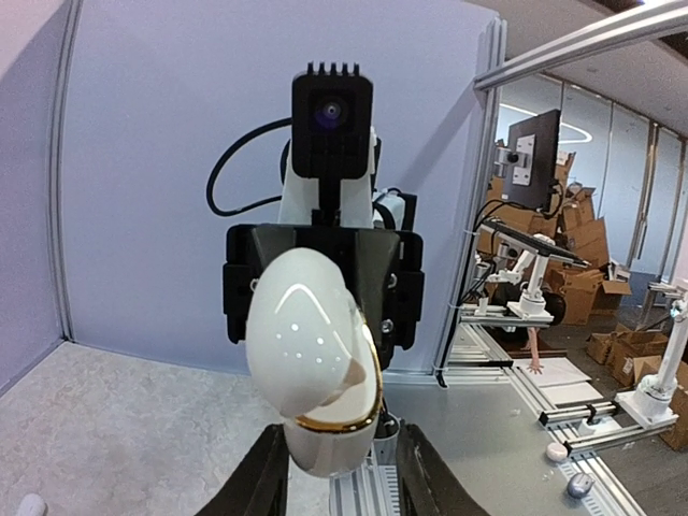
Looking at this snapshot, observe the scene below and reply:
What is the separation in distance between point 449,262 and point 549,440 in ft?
1.573

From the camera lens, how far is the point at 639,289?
3.797 meters

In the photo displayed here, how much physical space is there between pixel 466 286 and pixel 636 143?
15.579ft

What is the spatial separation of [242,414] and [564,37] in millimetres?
865

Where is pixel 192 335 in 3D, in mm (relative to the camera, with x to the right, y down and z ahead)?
(-366, 207, 840)

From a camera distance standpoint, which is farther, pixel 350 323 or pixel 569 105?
pixel 569 105

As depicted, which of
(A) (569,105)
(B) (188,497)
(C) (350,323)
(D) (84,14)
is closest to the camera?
(C) (350,323)

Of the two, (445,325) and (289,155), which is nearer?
(289,155)

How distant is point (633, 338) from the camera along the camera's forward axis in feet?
7.622

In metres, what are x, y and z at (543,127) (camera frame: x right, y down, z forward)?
(0.421, -0.260, 0.652)

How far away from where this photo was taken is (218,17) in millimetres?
667

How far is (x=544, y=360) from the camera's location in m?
2.538

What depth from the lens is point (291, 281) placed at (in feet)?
0.253

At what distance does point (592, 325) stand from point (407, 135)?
3.905 meters

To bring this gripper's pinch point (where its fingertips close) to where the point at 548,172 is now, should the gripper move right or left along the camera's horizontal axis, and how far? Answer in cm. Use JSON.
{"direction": "right", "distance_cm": 40.8}

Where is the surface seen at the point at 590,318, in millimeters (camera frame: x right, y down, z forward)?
(2909, 773, 3538)

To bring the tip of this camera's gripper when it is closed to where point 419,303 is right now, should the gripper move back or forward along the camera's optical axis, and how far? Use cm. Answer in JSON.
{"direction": "forward", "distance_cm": 9.5}

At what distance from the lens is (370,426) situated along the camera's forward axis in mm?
71

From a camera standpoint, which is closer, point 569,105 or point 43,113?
point 43,113

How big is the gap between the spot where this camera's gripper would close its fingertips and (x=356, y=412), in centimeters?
3.0

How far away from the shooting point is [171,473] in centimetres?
48.1

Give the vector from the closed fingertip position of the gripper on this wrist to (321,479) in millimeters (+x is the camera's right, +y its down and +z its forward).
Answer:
(-32, 327, 438)

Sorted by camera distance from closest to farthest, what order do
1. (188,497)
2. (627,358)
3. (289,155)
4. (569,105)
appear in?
(289,155) → (188,497) → (627,358) → (569,105)

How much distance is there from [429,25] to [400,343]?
766 mm

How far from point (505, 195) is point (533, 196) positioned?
6.13 inches

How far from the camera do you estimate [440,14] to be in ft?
2.258

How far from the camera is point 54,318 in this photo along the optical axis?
0.770 meters
